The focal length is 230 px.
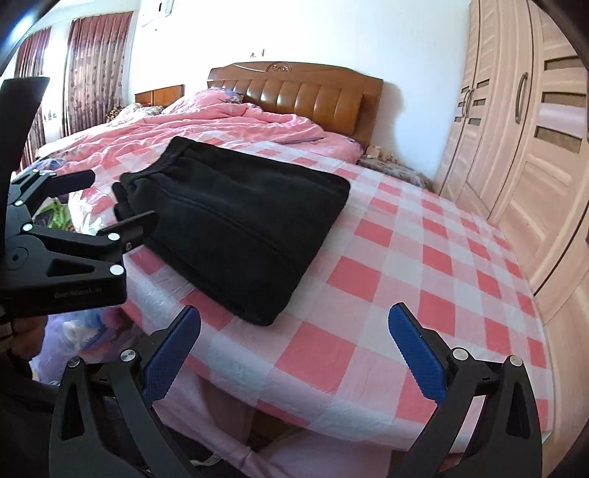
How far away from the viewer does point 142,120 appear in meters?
1.048

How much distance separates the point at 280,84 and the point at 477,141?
1.615 m

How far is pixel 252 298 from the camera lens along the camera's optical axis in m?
0.172

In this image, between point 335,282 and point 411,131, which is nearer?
point 335,282

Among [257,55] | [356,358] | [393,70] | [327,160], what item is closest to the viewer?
[356,358]

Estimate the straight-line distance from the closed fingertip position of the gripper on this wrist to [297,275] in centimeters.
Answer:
7.4

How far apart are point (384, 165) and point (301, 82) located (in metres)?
0.991

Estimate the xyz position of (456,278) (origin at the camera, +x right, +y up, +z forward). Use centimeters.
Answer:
(24.0, -5.4, 27.5)

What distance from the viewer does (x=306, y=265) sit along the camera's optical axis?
8.62 inches

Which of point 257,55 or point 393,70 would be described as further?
point 257,55

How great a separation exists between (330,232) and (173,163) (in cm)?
27.1

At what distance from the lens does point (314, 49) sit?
144.1 centimetres

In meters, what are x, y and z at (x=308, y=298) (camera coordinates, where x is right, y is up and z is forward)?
(0.012, -0.056, 0.228)

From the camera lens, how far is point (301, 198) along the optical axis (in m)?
0.287

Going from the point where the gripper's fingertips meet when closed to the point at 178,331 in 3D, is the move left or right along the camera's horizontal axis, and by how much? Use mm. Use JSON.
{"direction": "left", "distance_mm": 50}

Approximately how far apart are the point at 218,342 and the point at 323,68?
79.20 inches

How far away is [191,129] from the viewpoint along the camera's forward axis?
0.836m

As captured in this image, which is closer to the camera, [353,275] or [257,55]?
[353,275]

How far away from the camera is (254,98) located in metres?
1.766

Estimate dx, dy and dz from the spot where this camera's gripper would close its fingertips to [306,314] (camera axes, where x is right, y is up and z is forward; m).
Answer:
(0.008, -0.033, 0.082)

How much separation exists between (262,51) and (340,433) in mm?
2547

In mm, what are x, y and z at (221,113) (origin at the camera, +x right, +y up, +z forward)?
(-518, 895, 1312)

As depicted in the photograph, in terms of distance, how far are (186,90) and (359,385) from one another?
3272 mm

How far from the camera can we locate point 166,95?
2.330 meters

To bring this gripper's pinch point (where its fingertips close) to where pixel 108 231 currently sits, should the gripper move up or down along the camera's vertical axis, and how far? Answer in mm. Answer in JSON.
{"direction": "up", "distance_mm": 43}

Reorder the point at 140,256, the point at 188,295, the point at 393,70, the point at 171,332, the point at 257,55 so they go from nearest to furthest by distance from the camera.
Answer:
1. the point at 171,332
2. the point at 188,295
3. the point at 140,256
4. the point at 393,70
5. the point at 257,55

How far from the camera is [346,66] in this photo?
1433 mm
